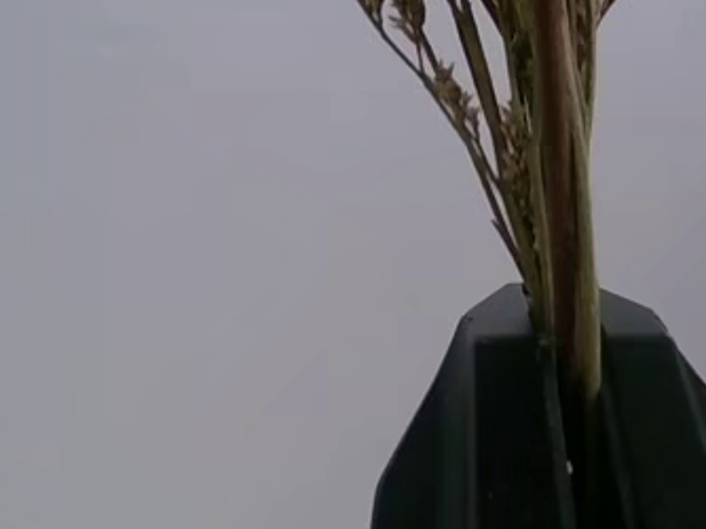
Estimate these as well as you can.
Where along the depth axis is pixel (561, 407), counting from the camera, in centimeters?
7.3 centimeters

In this picture, how far from the camera is pixel (586, 41), in centimeters?
8.1 centimeters

please estimate depth for pixel (641, 491)
Use centimeters.
6.2 centimeters

depth of pixel (622, 441)
Use centimeters.
6.5 centimeters

How far is it from pixel (586, 41) over to pixel (622, 441), in centimeters?
4.0 centimeters

what is distance of pixel (611, 407) to the camera
Use centimeters.
6.8 centimeters

What's the distance to pixel (506, 360) from the camera position, in centimeters?
7.3 centimeters

Guess how far pixel (573, 430) is from the lens. Use centimeters.
7.2 centimeters

